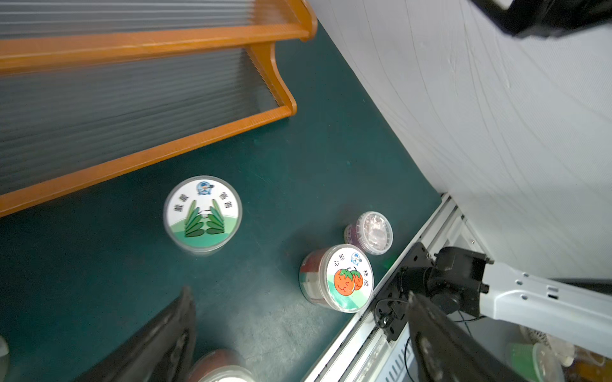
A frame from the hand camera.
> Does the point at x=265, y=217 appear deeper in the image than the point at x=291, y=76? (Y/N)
N
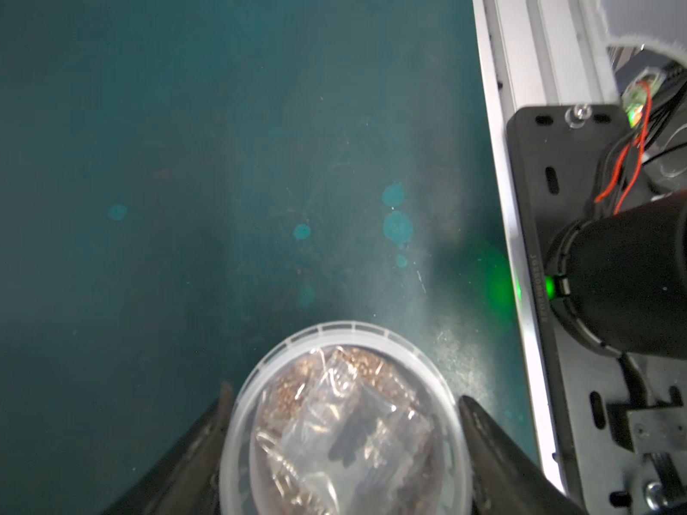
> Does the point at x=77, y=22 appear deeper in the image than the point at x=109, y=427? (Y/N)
Y
